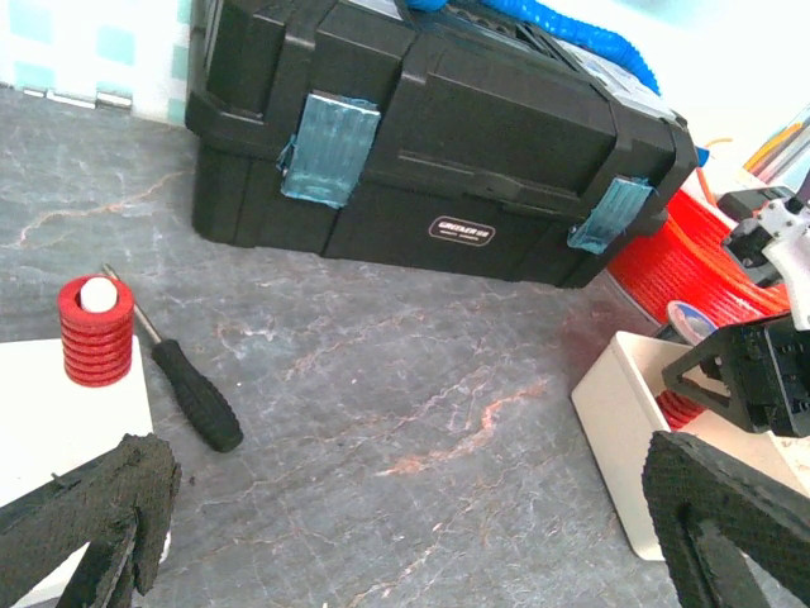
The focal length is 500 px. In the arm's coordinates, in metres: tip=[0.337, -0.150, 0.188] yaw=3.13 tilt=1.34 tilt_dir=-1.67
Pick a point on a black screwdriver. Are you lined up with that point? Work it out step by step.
Black screwdriver: at (190, 393)
Going straight down, the gripper lands: below the picture
Error right in the picture ~ -0.074 m
Error up in the picture ~ 0.130 m
Picture right, in the arm's axes = (cos(yaw), sin(yaw)) = (cos(3.13), sin(3.13)) = (-1.000, 0.012)
Picture up, in the arm's axes = (-sin(yaw), cos(yaw)) = (-0.012, -1.000)
Move = error right * picture right + error up * picture up = -0.074 * (-1.000, 0.012) + 0.130 * (-0.012, -1.000) = (0.072, -0.131) m
New position = tip + move = (0.337, -0.150) + (0.072, -0.131) = (0.409, -0.281) m
Length of the move = sqrt(0.072**2 + (-0.131)**2) = 0.149 m
Lined up (within 0.02 m)? 0.149 >= 0.02, so no
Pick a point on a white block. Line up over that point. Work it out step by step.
White block: at (51, 419)
Going straight down, the gripper lands: below the picture
Error right in the picture ~ -0.127 m
Error up in the picture ~ 0.094 m
Picture right, in the arm's axes = (cos(yaw), sin(yaw)) = (cos(3.13), sin(3.13)) = (-1.000, 0.012)
Picture up, in the arm's axes = (-sin(yaw), cos(yaw)) = (-0.012, -1.000)
Move = error right * picture right + error up * picture up = -0.127 * (-1.000, 0.012) + 0.094 * (-0.012, -1.000) = (0.126, -0.096) m
New position = tip + move = (0.337, -0.150) + (0.126, -0.096) = (0.463, -0.246) m
Length of the move = sqrt(0.126**2 + (-0.096)**2) = 0.158 m
Lined up to begin with (within 0.02 m)? 0.158 >= 0.02, so no
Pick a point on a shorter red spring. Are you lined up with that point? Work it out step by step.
Shorter red spring: at (94, 332)
Going straight down, the gripper lands: below the picture
Error right in the picture ~ -0.114 m
Error up in the picture ~ 0.112 m
Picture right, in the arm's axes = (cos(yaw), sin(yaw)) = (cos(3.13), sin(3.13)) = (-1.000, 0.012)
Picture up, in the arm's axes = (-sin(yaw), cos(yaw)) = (-0.012, -1.000)
Move = error right * picture right + error up * picture up = -0.114 * (-1.000, 0.012) + 0.112 * (-0.012, -1.000) = (0.113, -0.113) m
New position = tip + move = (0.337, -0.150) + (0.113, -0.113) = (0.450, -0.263) m
Length of the move = sqrt(0.113**2 + (-0.113)**2) = 0.160 m
Lined up (within 0.02 m)? 0.160 >= 0.02, so no
